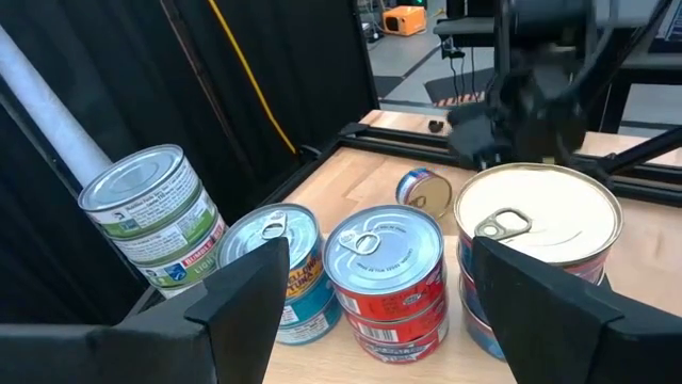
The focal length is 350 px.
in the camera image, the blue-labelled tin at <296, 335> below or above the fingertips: below
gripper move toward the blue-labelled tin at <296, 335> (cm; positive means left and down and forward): [5.1, 15.8, 14.1]
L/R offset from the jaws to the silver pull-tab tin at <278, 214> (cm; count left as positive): 6.9
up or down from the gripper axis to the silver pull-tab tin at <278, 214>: down
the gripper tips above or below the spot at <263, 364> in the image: above
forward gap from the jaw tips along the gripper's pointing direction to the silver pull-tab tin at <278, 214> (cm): 18.5
